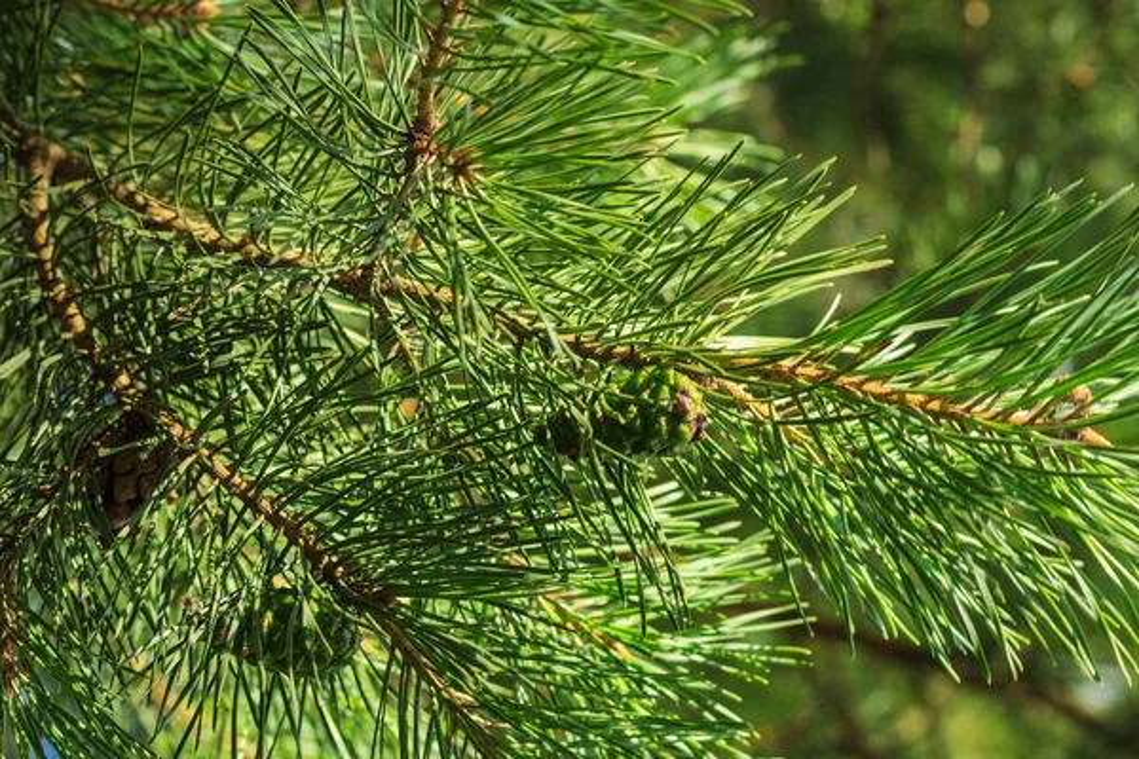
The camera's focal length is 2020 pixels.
[request] What's the biggest dimension of the young pine cone seen at (636,416)?
[reply] 0.042 m, roughly.
[request] Please work out how wide the young pine cone seen at (636,416) is.
[reply] It measures about 0.020 m.
[request] Tell me the actual length of the pine twig seen at (576,346).
[reply] 0.285 m.
[request] what depth is the brown pine cone seen at (130,467) at
[reply] Close to 0.543 m.
